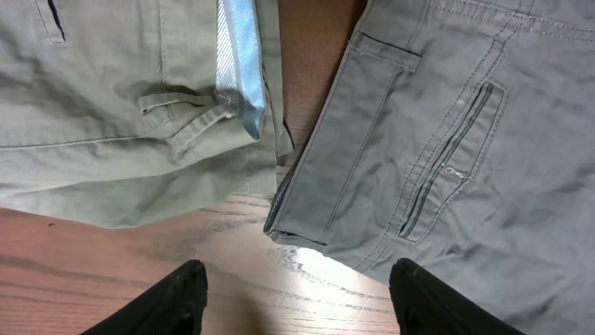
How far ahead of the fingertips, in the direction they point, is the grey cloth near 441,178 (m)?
0.141 m

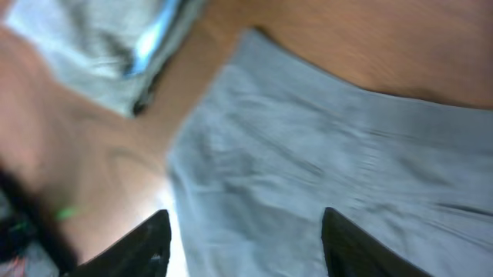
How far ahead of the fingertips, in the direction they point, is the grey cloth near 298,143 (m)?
0.196 m

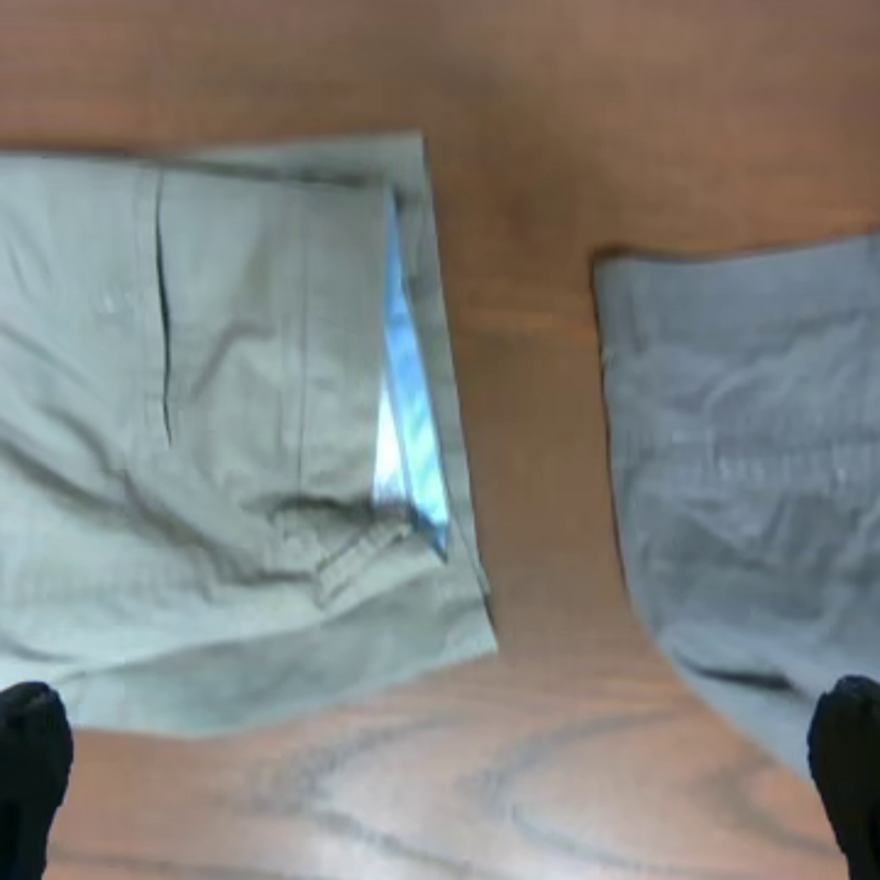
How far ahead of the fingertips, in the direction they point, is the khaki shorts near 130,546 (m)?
0.221 m

